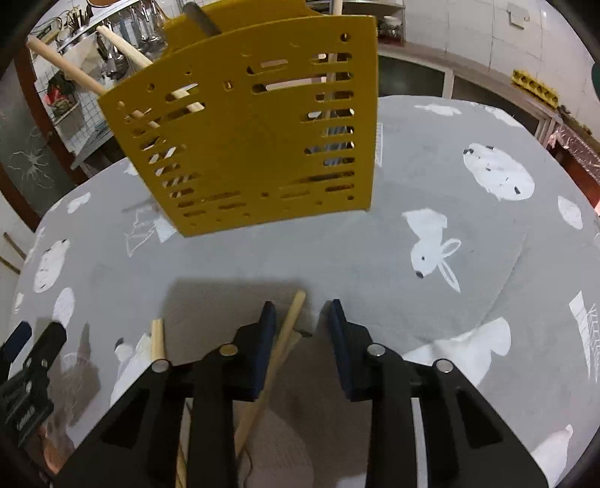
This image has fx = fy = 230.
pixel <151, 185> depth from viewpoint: 12.8 centimetres
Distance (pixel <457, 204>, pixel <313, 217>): 11.8 centimetres
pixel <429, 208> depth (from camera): 15.3 centimetres
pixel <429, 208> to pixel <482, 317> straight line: 8.9 centimetres
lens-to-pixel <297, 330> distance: 12.0 centimetres
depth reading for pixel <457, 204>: 15.2 centimetres
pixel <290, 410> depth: 9.5 centimetres
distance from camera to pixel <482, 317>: 10.3 centimetres
